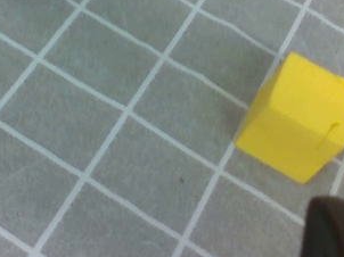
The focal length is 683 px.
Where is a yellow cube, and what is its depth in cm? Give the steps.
Location: (300, 116)
Endpoints: (276, 170), (326, 69)
Apparent size = √((326 − 276)² + (170 − 69)²) = 113 px
Real size ≈ 5.0 cm
Distance from the camera = focal length × real size / apparent size = 683 × 5.0 / 113 = 30.2 cm
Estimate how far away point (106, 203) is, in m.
0.285
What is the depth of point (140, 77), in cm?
32.1
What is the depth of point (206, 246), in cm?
28.3
